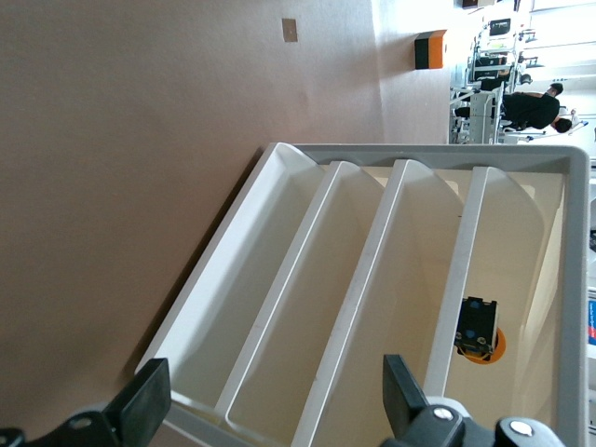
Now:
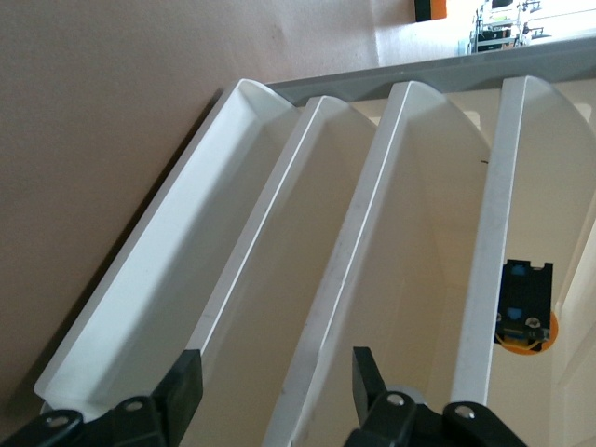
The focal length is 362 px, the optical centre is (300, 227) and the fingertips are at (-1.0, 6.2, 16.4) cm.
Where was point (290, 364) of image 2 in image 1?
[320, 362]
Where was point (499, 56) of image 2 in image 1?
[471, 150]
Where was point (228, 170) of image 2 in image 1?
[264, 212]
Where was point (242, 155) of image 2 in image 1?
[275, 199]
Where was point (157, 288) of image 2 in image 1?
[213, 303]
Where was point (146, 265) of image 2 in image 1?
[208, 286]
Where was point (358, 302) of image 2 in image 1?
[365, 321]
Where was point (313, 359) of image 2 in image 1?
[336, 359]
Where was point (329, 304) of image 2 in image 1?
[347, 323]
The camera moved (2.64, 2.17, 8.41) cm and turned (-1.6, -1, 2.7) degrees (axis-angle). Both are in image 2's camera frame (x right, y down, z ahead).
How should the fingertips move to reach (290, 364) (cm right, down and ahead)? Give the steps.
Match in image 1: (320, 362)
Lens distortion: small
Corrected for the turn = (320, 362) rotated by (1.6, 1, -2.7) degrees = (332, 350)
Parallax in x = 332 - 290 = 42 px
Pixels from centre = 332 - 300 = 32 px
Depth = (focal length * move right - pixels from centre * move ahead) / parallax = (362 * 2.64 - 32 * 8.41) / 42 = (955.68 - 269.12) / 42 = 686.56 / 42 = 16.3 cm
Right of the camera = (x - centre x) * depth / focal length = (290 - 300) * 16.3 / 362 = -0.5 cm
Down from the camera = (y - centre y) * depth / focal length = (364 - 227) * 16.3 / 362 = 6.2 cm
Offset = (right, down, depth) - fingertips = (-0.5, 6.2, 16.3) - (-1.0, 6.2, 16.4) = (0.5, 0.0, -0.1) cm
Would the fingertips close on that exact spot? yes
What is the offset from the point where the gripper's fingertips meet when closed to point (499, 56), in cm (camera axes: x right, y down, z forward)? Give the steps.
Match in image 1: (471, 150)
Lens distortion: small
Corrected for the turn = (471, 150) rotated by (1.6, 1, -2.7) degrees = (476, 130)
Parallax in y = 130 - 56 = 74 px
Pixels from centre = 130 - 227 = -97 px
Depth = (focal length * move down - pixels from centre * move ahead) / parallax = (362 * 2.17 - (-97) * 8.41) / 74 = (785.54 - (-815.77)) / 74 = 1601.31 / 74 = 21.6 cm
Right of the camera: about 12.0 cm
Down from the camera: about -10.3 cm
Offset = (right, down, depth) - fingertips = (12.0, -10.3, 21.6) - (-1.0, 6.2, 16.4) = (13.0, -16.5, 5.2) cm
Would the fingertips close on that exact spot? no
